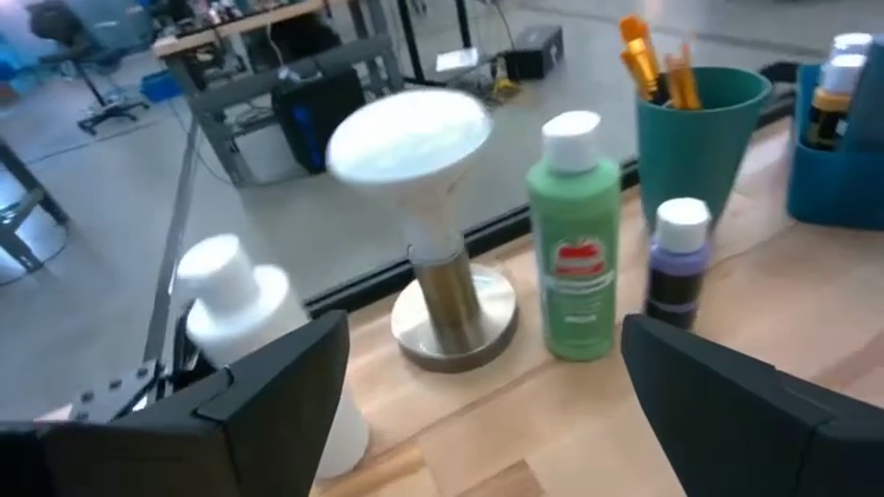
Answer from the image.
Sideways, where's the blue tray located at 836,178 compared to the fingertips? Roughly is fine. Right 11 inches
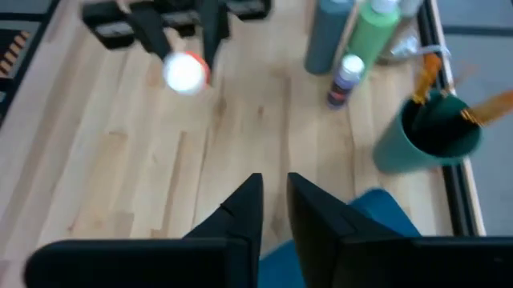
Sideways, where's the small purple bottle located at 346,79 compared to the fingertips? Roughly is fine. Right 4 inches
